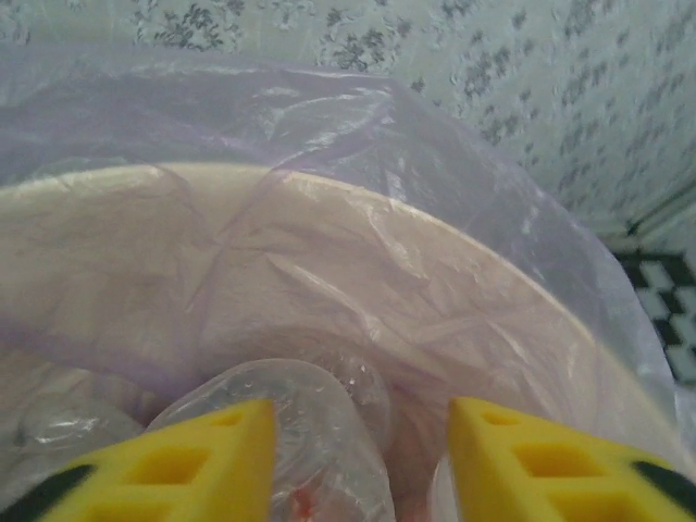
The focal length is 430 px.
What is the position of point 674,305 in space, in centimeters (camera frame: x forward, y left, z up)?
(56.4, -43.0, -5.8)

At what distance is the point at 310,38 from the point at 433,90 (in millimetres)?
119

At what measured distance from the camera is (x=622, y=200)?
655 mm

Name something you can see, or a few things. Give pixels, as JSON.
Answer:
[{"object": "clear bottle", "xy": [315, 418]}]

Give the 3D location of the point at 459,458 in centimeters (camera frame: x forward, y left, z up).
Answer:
(8.2, -2.1, -3.8)

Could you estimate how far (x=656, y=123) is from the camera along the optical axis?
19.37 inches

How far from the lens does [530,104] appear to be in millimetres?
405

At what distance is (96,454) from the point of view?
0.222 ft

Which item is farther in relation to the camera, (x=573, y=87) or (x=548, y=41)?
(x=573, y=87)

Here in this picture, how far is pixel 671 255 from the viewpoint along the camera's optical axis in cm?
62.0

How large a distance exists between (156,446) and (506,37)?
0.363 meters

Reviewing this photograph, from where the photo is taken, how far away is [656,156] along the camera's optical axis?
0.561 meters

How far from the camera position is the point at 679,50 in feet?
1.294

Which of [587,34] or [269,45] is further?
[587,34]

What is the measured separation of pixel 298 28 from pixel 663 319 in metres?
0.558

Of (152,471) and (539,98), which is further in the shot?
(539,98)

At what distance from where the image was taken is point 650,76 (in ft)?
1.367

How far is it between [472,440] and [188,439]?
0.159 feet
